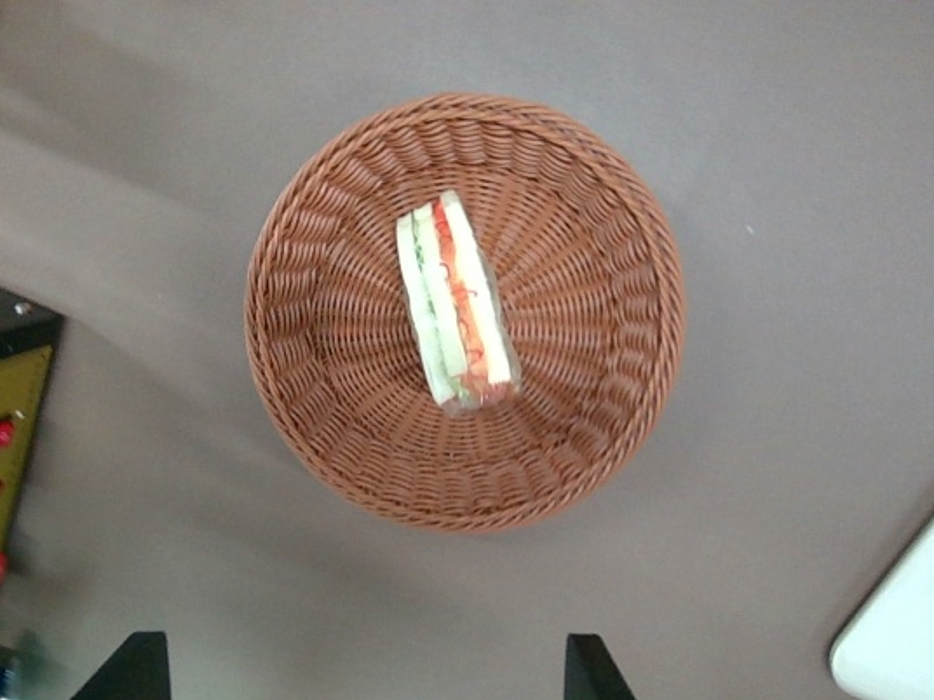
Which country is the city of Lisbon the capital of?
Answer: Lisbon is the capital of Portugal.
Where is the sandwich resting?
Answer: The sandwich is in the round wicker basket.
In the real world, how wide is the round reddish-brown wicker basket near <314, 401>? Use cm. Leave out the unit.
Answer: 29.1
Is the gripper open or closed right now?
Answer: It's open.
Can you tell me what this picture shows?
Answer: A wrapped sandwich lies in a round woven basket on a grey surface, with two dark gripper fingers at the bottom edge and parts of other objects at the left and right.
